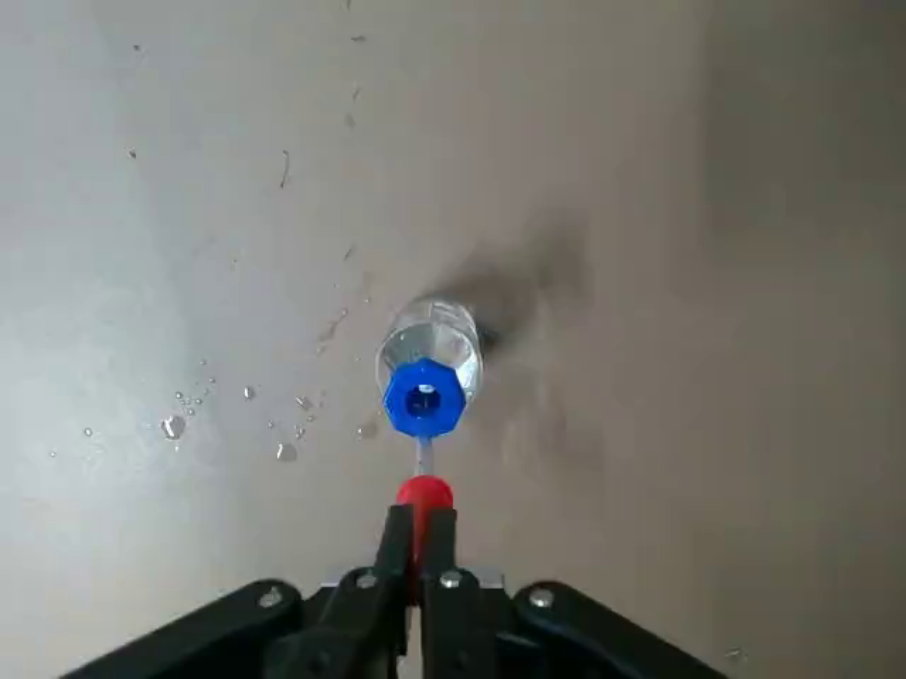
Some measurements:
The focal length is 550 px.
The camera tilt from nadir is 16°.
